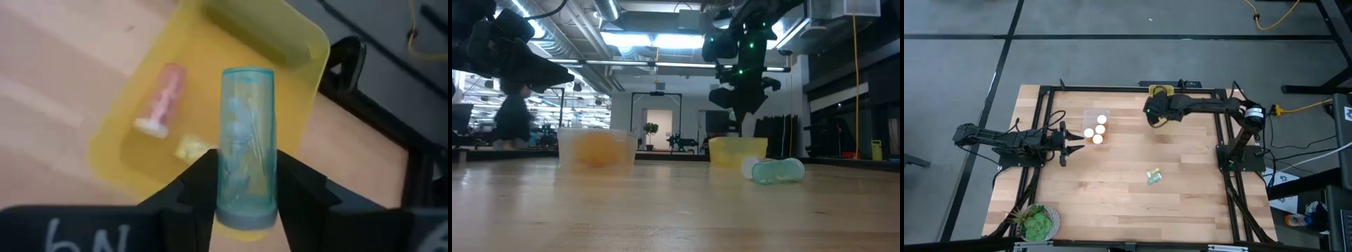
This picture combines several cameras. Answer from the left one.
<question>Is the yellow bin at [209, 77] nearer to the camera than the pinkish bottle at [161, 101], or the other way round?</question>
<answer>pinkish bottle</answer>
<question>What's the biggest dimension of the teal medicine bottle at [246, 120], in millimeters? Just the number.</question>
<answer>61</answer>
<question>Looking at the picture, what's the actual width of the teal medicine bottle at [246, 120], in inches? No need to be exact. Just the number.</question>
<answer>1</answer>
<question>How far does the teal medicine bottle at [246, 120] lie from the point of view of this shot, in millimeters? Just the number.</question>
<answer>88</answer>
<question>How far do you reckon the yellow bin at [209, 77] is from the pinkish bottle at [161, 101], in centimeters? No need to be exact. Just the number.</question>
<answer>6</answer>
